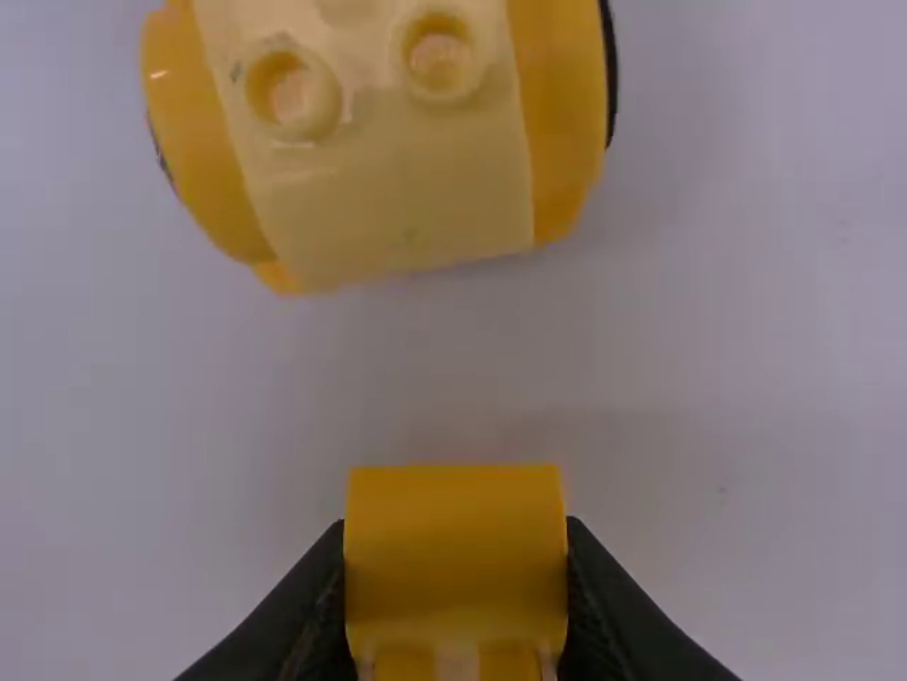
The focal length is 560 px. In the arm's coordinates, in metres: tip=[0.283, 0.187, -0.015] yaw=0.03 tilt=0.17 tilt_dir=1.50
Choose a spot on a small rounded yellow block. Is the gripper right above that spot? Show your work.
Small rounded yellow block: pixel (347, 141)
Where the gripper would land: (459, 551)
Error right in the image ≈ -0.011 m
Error up in the image ≈ 0.065 m
Image right, in the arm's axes = (cos(yaw), sin(yaw)) = (cos(0.03), sin(0.03)) = (1.000, 0.030)
Image up, in the arm's axes = (-sin(yaw), cos(yaw)) = (-0.030, 1.000)
Move = error right × image right + error up × image up = -0.011 × (1.000, 0.030) + 0.065 × (-0.030, 1.000) = (-0.013, 0.065) m
Target = tip + move = (0.283, 0.187) + (-0.013, 0.065) = (0.270, 0.252) m
Distance to move = √((-0.013)² + 0.065²) = 0.066 m
Lined up (within 0.02 m)? 0.066 ≥ 0.02, so no
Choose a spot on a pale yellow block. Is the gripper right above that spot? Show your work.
Pale yellow block: pixel (407, 178)
Where the gripper would land: (459, 551)
Error right in the image ≈ -0.005 m
Error up in the image ≈ 0.061 m
Image right, in the arm's axes = (cos(yaw), sin(yaw)) = (cos(0.03), sin(0.03)) = (1.000, 0.030)
Image up, in the arm's axes = (-sin(yaw), cos(yaw)) = (-0.030, 1.000)
Move = error right × image right + error up × image up = -0.005 × (1.000, 0.030) + 0.061 × (-0.030, 1.000) = (-0.007, 0.061) m
Target = tip + move = (0.283, 0.187) + (-0.007, 0.061) = (0.276, 0.248) m
Distance to move = √((-0.007)² + 0.061²) = 0.061 m
Lined up (within 0.02 m)? 0.061 ≥ 0.02, so no
